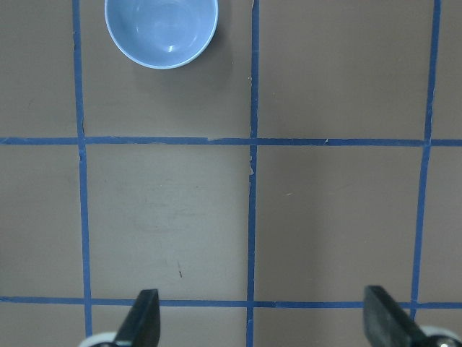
Question: Does the TCP fall short of the blue bowl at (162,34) after 20 centimetres along its heading? Reply YES or NO.
Answer: YES

Question: Do the fingers need to come up or go down in the wrist cam's view to aim at the blue bowl?
Answer: up

Question: How should I move, left or right, to get my gripper in line with the blue bowl?
Answer: left

